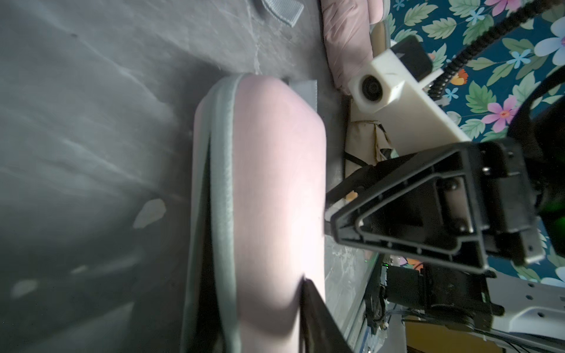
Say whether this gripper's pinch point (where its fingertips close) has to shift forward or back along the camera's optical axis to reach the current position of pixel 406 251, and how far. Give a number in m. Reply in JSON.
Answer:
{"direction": "forward", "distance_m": 0.023}

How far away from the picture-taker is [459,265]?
11.1 cm

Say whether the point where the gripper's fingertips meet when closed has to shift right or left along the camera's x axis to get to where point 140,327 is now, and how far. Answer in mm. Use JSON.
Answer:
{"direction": "left", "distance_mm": 51}

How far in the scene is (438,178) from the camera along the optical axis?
0.114 meters

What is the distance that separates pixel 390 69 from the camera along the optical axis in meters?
0.136

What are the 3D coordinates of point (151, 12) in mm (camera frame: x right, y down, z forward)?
(-51, -65, 82)

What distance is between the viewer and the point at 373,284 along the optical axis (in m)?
0.342

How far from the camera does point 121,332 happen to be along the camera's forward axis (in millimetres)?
70

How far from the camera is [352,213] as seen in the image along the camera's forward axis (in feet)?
0.367

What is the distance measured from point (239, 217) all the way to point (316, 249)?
5.2 centimetres

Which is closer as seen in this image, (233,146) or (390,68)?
(233,146)

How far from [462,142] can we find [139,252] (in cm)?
16.6

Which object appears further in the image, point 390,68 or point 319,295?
point 390,68

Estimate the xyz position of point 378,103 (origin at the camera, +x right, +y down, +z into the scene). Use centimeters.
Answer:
(7.7, -5.1, 14.4)

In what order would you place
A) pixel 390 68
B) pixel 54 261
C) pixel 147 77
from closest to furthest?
pixel 54 261
pixel 147 77
pixel 390 68

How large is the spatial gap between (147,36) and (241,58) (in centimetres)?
5.5

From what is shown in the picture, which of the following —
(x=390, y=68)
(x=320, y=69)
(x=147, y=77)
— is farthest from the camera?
(x=320, y=69)

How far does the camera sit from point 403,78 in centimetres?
13.5

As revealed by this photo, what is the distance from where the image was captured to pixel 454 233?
10.6 centimetres

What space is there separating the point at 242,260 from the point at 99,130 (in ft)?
0.211

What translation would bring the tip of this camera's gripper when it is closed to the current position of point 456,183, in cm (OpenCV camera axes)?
(10.0, -4.8, 1.2)

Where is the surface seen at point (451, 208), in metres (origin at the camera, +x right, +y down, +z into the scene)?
(0.100, 0.016, 0.110)

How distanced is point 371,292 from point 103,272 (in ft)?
1.216

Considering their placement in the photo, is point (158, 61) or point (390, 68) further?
point (390, 68)

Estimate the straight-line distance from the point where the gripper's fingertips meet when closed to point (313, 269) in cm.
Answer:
2.1

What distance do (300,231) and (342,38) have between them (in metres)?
0.223

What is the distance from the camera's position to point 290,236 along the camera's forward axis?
78 mm
